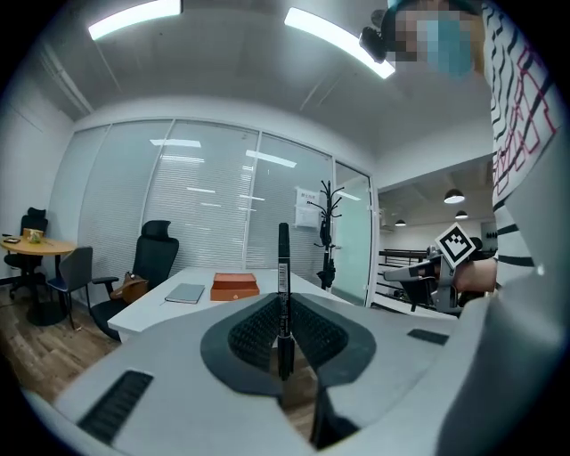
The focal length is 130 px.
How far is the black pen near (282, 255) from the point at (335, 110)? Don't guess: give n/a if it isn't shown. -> 3.24 m
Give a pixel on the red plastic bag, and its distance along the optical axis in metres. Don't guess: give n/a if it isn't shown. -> n/a
